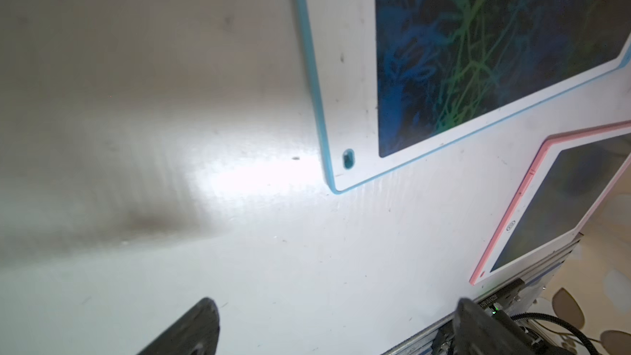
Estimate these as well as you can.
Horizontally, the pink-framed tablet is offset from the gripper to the right.
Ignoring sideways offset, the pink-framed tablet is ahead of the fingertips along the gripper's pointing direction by 0.194m.
